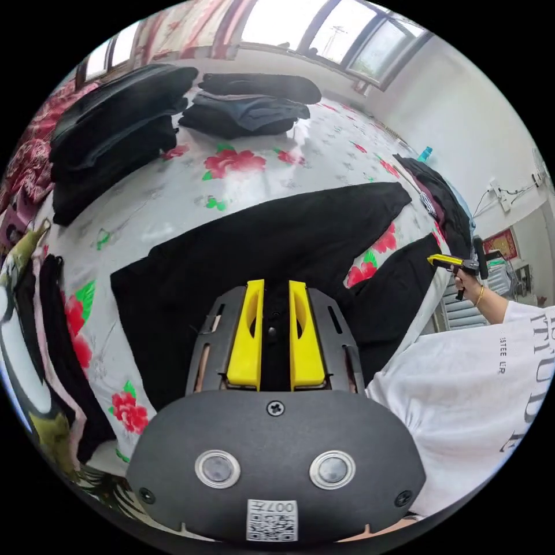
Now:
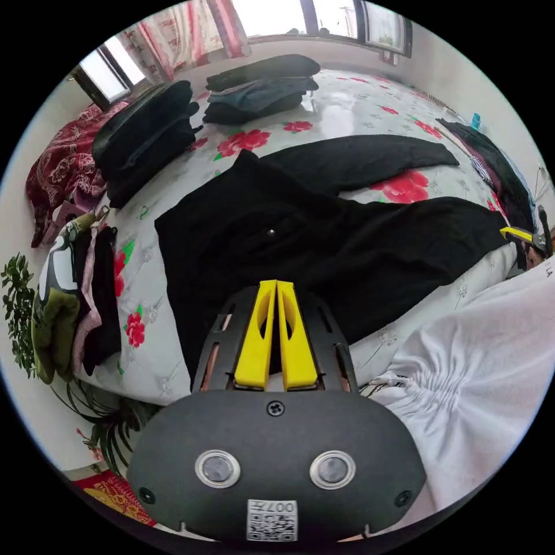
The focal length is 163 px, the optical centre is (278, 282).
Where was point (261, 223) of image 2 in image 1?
[286, 278]
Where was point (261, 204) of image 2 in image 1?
[282, 255]
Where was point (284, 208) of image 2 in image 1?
[306, 262]
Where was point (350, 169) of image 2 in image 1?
[350, 220]
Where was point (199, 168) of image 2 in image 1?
[182, 187]
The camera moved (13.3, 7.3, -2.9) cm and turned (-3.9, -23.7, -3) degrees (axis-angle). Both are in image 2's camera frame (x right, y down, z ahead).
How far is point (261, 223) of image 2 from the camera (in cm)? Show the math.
Match in image 1: (286, 278)
Lens distortion: small
Corrected for the turn = (286, 278) rotated by (3.9, 23.7, 3) degrees = (360, 268)
Parallax in x = 360 - 261 = 99 px
Pixels from centre = 360 - 278 = 82 px
Depth = (focal length * move right - pixels from centre * move ahead) / parallax = (163 * 13.3 - 82 * (-2.9)) / 99 = (2167.9 - (-237.8)) / 99 = 2405.7 / 99 = 24.3 cm
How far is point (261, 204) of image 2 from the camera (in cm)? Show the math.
Match in image 1: (282, 255)
Lens distortion: small
Corrected for the turn = (282, 255) rotated by (3.9, 23.7, 3) degrees = (357, 242)
Parallax in x = 357 - 261 = 96 px
Pixels from centre = 357 - 278 = 79 px
Depth = (focal length * move right - pixels from centre * move ahead) / parallax = (163 * 13.3 - 79 * (-2.9)) / 96 = (2167.9 - (-229.1)) / 96 = 2397 / 96 = 25.0 cm
